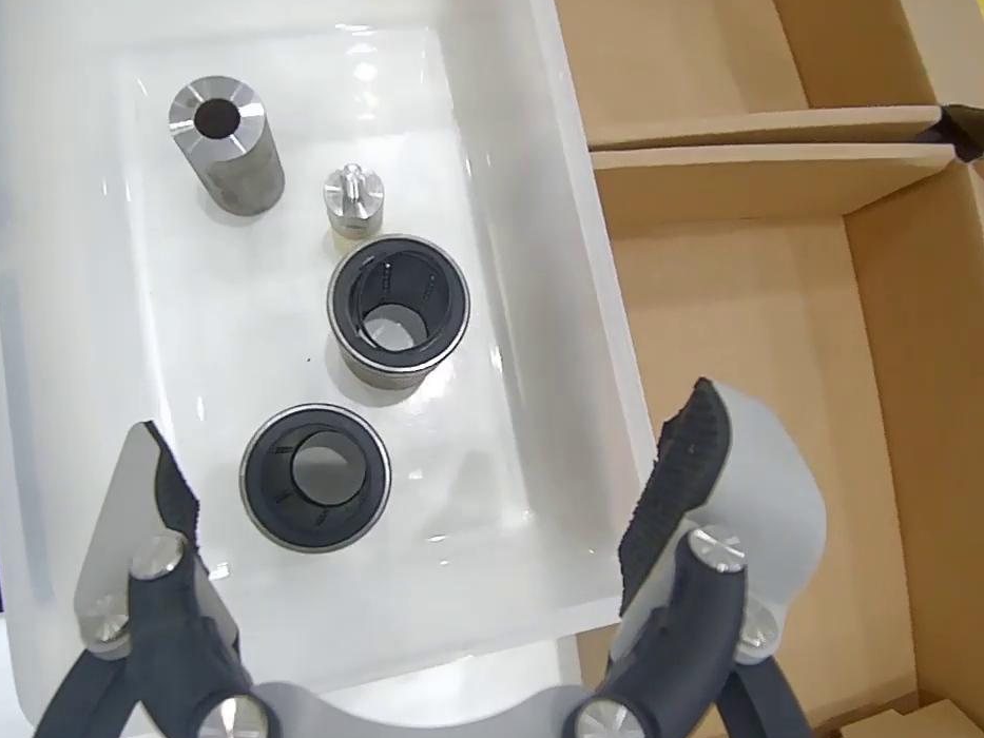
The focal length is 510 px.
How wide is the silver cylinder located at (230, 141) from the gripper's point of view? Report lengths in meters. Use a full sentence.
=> The estimated width of the silver cylinder located at (230, 141) is 0.035 meters.
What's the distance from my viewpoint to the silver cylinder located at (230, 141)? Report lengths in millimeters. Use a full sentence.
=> In this image, the depth of the silver cylinder located at (230, 141) is roughly 199 millimeters.
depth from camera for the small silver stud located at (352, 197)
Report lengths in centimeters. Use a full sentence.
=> In camera coordinates, the small silver stud located at (352, 197) has a depth of 20.2 centimeters.
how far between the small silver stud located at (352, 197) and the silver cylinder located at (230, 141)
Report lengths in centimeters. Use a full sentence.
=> The distance of the small silver stud located at (352, 197) from the silver cylinder located at (230, 141) is about 5.3 centimeters.
